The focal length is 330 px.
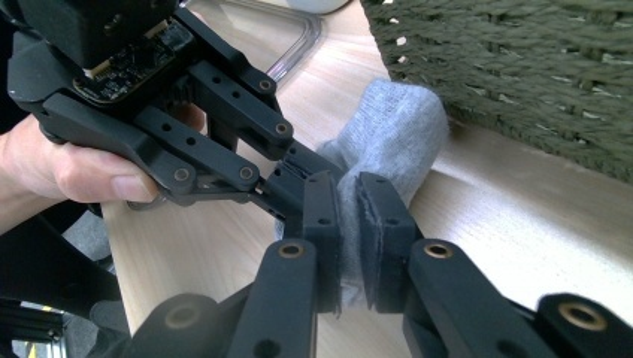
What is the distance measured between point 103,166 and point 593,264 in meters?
0.172

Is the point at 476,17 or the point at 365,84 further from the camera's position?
the point at 365,84

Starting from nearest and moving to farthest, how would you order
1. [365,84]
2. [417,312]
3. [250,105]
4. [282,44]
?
[417,312]
[250,105]
[365,84]
[282,44]

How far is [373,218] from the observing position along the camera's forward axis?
74mm

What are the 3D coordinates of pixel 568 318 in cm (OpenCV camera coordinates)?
(3.9, 2.2, 5.0)

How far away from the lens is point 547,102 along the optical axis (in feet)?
0.358

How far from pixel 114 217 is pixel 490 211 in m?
0.260

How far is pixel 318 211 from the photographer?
0.248 feet

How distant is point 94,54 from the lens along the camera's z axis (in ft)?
0.373

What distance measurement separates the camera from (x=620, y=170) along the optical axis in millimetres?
107

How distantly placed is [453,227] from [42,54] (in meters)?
0.167

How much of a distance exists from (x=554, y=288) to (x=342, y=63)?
171 millimetres

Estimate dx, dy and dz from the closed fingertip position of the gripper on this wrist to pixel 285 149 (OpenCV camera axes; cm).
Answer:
(-2.2, -1.9, 3.1)

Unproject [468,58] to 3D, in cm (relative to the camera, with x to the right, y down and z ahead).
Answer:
(5.8, -4.5, 12.2)

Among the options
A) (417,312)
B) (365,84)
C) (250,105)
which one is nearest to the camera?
(417,312)

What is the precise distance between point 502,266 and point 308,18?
23.0 centimetres

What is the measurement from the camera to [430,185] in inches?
5.63

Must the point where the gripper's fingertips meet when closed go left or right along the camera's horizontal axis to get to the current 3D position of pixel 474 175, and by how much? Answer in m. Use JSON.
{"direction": "right", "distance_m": 0.058}

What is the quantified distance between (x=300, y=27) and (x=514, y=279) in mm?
234

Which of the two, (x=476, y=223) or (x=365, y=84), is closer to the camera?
(x=476, y=223)

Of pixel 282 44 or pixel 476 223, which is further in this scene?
pixel 282 44

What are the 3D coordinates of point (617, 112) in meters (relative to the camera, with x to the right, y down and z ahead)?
(0.087, -0.019, 0.093)

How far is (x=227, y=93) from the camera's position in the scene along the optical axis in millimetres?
140

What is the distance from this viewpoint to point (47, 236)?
0.365 meters

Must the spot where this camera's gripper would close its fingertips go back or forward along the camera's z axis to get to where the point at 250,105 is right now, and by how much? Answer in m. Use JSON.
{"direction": "forward", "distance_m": 0.029}

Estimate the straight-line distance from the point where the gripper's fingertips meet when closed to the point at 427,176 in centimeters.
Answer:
5.4

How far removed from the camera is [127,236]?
231 mm
